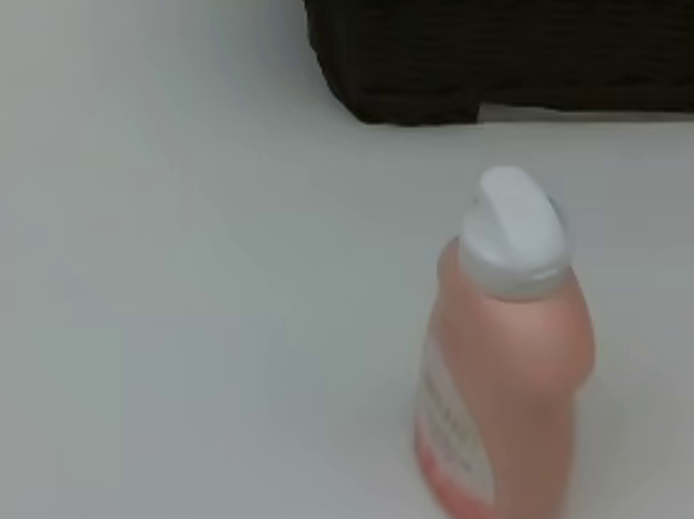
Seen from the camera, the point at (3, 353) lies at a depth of 47.6 cm.
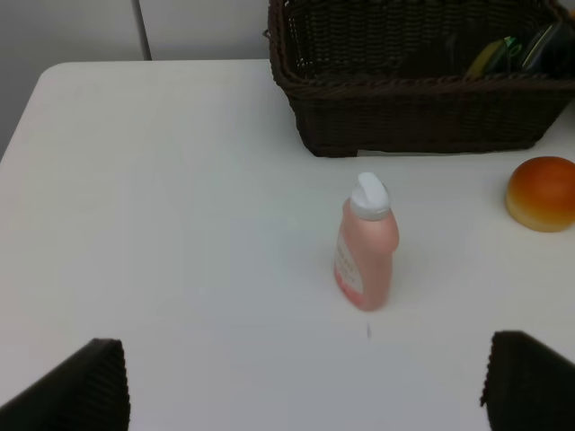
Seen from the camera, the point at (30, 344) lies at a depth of 41.0 cm.
